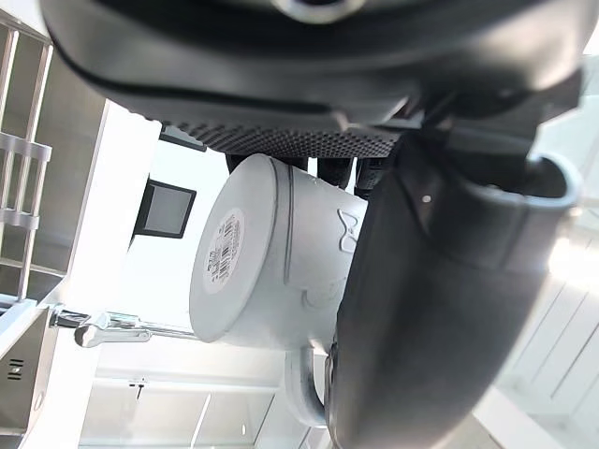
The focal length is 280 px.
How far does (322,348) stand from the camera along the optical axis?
0.292 feet

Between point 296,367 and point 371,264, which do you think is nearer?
point 371,264

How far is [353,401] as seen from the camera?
6.6 centimetres

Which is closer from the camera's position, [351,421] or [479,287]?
[479,287]

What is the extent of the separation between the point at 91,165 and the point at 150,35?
1.732 ft

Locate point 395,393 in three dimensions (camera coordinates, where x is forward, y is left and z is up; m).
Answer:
(0.059, -0.017, -0.033)

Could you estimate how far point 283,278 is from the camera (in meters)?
0.077

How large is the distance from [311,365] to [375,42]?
0.089 meters

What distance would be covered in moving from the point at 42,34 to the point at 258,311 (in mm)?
332

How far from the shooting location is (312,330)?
0.278 feet

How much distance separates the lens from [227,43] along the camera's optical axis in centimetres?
4.0

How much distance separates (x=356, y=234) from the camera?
0.089 m

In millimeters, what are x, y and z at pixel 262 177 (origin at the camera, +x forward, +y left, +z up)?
(87, 16, 19)

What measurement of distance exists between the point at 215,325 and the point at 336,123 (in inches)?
2.59

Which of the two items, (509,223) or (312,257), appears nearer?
(509,223)

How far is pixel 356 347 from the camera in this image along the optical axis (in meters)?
0.063

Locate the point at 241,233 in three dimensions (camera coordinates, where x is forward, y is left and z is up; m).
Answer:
(0.085, 0.022, 0.001)

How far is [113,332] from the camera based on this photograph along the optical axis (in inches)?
19.36

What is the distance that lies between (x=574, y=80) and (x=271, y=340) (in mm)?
87

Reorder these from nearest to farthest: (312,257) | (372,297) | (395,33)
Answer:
(395,33)
(372,297)
(312,257)

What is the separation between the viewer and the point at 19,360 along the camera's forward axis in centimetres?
45.7

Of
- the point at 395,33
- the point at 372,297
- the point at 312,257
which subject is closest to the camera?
the point at 395,33
